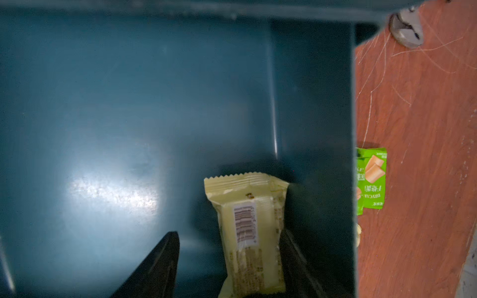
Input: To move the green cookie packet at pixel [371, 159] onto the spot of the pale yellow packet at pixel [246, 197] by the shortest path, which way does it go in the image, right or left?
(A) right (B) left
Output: (B) left
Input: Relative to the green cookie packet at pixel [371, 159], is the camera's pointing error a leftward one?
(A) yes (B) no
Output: (A) yes
